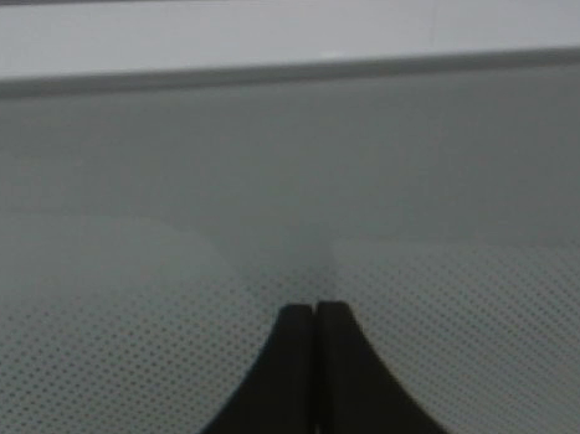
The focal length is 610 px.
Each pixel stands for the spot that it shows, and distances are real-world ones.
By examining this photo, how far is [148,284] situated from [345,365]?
4.8 centimetres

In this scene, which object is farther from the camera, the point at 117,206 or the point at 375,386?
the point at 117,206

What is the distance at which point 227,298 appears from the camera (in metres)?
0.13

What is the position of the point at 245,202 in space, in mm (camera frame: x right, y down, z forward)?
(-8, -3, 116)

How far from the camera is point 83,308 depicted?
0.12 m

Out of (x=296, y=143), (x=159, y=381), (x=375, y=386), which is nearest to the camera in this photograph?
(x=375, y=386)

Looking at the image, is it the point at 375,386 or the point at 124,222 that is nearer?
the point at 375,386

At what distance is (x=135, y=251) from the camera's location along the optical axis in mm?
119

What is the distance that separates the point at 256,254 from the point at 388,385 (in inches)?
1.73

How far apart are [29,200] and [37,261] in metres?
0.01

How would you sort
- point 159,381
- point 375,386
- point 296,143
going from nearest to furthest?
1. point 375,386
2. point 296,143
3. point 159,381

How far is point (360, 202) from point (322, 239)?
0.01m

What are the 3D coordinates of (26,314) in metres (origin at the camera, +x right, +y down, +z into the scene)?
(-0.051, 0.019, 0.123)

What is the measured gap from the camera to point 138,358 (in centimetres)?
13.2

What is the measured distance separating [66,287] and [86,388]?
26 mm

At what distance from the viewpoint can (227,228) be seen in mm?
119

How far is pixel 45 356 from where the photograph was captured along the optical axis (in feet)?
0.42

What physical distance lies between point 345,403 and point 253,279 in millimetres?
47

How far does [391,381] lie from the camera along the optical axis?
8.8cm

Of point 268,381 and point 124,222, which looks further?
point 124,222

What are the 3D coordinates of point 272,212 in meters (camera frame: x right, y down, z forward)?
(-0.003, -0.001, 0.118)

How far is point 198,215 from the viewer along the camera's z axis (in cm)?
11.6

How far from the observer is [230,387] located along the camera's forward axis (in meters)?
0.14
